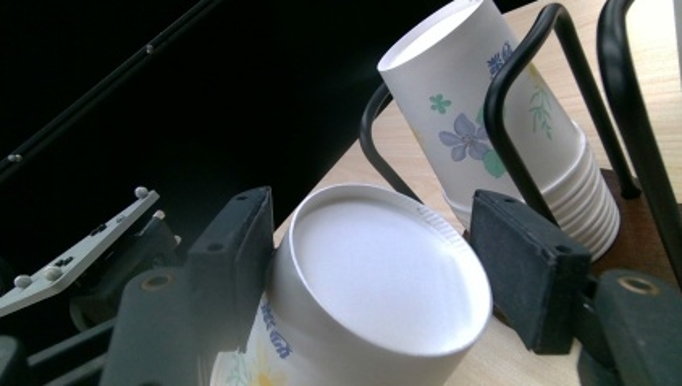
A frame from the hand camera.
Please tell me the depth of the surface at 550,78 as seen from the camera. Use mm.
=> around 326 millimeters
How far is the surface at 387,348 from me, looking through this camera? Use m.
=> around 0.064 meters
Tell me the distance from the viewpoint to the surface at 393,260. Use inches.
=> around 3.3 inches
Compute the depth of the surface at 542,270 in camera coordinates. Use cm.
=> around 6.8 centimeters
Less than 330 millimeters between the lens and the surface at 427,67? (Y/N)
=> Y
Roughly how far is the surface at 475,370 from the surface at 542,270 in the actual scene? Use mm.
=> around 145 millimeters
